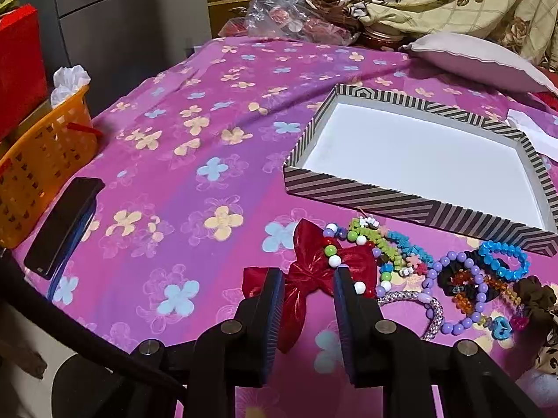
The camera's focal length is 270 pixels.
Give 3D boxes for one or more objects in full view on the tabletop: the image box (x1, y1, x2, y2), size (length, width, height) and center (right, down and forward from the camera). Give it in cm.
1. purple bead bracelet: [421, 251, 488, 336]; [6.6, 5.8, 1.8]; [14.6, 7.0, 18.2] cm

